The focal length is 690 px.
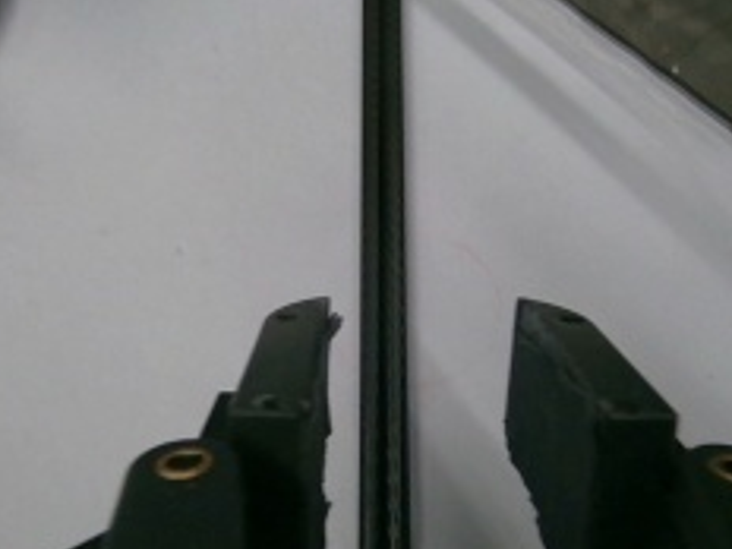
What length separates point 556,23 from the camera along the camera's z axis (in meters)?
0.198

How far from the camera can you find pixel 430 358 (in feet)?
0.485

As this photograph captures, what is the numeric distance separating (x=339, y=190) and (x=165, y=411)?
0.226 feet

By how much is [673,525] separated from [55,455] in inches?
4.99

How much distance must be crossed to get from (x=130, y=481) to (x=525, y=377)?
0.052 m

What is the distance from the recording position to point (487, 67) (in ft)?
0.631

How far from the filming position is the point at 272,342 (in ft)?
0.286

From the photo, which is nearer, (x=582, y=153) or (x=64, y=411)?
(x=64, y=411)

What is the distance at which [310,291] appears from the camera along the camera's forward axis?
0.527 ft

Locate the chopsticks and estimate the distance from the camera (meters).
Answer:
(380, 317), 0.154 meters

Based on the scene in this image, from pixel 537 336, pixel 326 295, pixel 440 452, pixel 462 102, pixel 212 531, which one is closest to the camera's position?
pixel 212 531

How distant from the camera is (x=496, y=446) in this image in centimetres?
13.6

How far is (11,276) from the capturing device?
17.4 cm

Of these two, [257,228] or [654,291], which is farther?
[257,228]

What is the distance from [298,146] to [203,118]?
3.1cm

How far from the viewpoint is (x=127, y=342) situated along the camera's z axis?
0.522 ft

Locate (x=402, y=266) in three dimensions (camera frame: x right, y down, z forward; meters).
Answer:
(0.008, -0.002, 0.161)

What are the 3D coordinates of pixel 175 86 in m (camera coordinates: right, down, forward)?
(-0.056, -0.055, 0.204)
